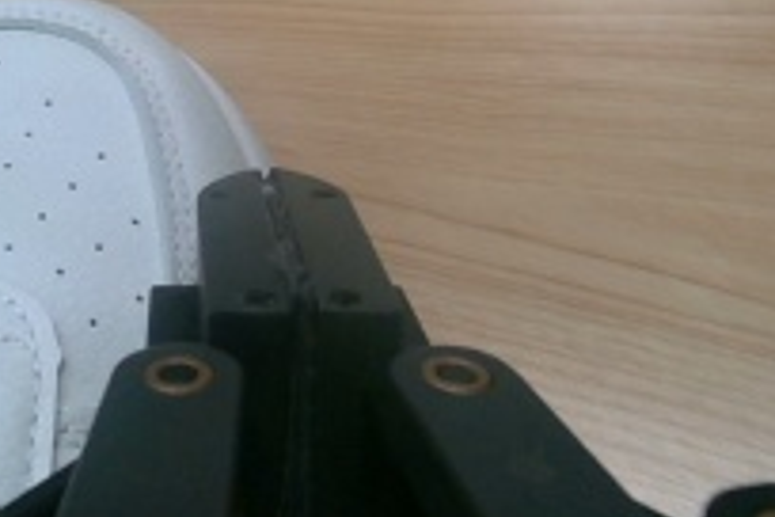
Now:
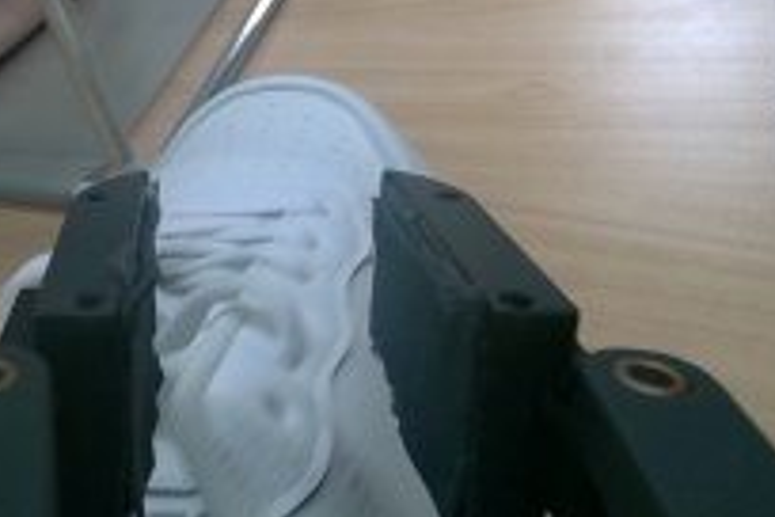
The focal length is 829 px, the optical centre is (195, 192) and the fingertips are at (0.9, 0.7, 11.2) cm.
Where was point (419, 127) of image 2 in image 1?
[256, 43]
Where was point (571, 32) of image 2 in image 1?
out of view
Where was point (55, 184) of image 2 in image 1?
out of view
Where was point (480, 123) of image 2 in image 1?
[347, 38]
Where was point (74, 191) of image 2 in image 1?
out of view
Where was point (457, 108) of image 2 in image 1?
[316, 9]
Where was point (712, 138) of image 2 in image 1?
[701, 68]
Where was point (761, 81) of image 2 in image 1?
out of view
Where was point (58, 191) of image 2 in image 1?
out of view
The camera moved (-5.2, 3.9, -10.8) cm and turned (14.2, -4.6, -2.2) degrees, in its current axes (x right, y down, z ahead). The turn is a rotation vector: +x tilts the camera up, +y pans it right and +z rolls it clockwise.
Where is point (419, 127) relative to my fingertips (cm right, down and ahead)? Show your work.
Same point in image 1: (256, 43)
Lens distortion: small
Corrected for the turn = (256, 43) rotated by (-14.2, 4.6, 2.2) degrees = (324, 253)
Parallax in y = 253 - 127 = 126 px
Pixels from centre = 253 - 192 = 61 px
Depth = (focal length · move down - pixels from centre · move ahead) / parallax = (829 · 3.9 - 61 · (-10.8)) / 126 = (3233.1 - (-658.8)) / 126 = 3891.9 / 126 = 30.9 cm
Right of the camera = (x - centre x) · depth / focal length = (419 - 195) · 30.9 / 829 = 8.3 cm
Down from the camera = (y - centre y) · depth / focal length = (127 - 192) · 30.9 / 829 = -2.4 cm
From the fingertips = (right, down, depth) - fingertips = (8.3, -2.4, 30.9) - (0.9, 0.7, 11.2) = (7.4, -3.1, 19.7) cm
Between the fingers? no
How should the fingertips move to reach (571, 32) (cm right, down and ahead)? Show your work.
Same point in image 1: out of view, so can't triangulate
Depth by eye ≈ 32.8 cm
Right of the camera = (x - centre x) · depth / focal length = (571 - 195) · 32.8 / 829 = 14.9 cm
Down from the camera = (y - centre y) · depth / focal length = (32 - 192) · 32.8 / 829 = -6.3 cm
From the fingertips = (right, down, depth) - fingertips = (14.9, -6.3, 32.8) - (0.9, 0.7, 11.2) = (14.0, -7.0, 21.6) cm
Between the fingers? no
